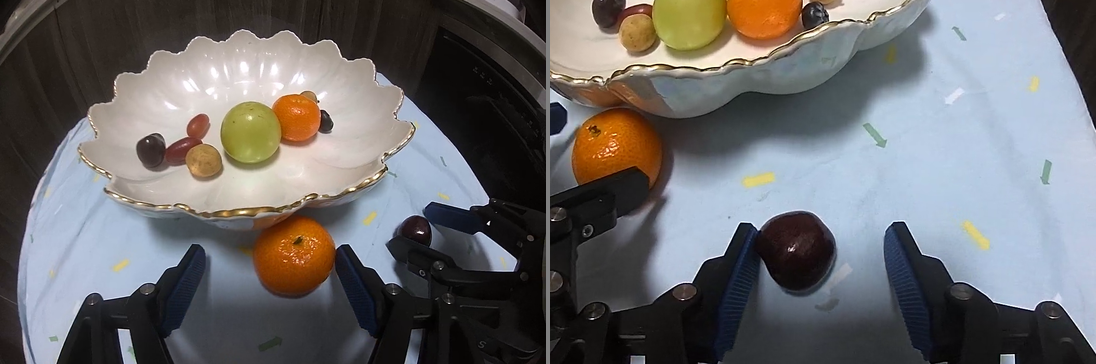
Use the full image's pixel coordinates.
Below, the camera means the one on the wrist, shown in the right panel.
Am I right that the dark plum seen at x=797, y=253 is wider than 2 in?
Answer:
Nope
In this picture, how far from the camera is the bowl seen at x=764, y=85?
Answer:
Close to 4.8 in.
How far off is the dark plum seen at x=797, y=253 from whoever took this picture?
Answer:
I'd estimate 4.2 in.
